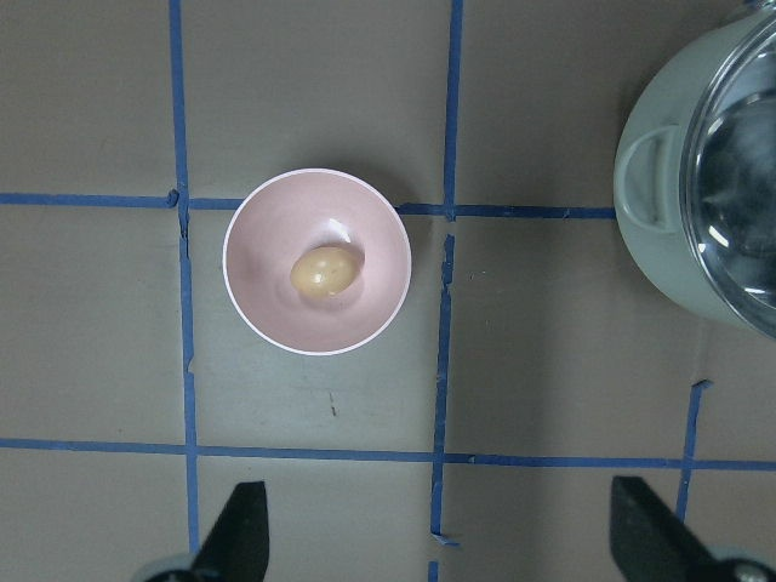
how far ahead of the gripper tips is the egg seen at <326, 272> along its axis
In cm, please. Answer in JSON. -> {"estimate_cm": 31.5}
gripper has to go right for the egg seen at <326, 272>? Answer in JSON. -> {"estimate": false}
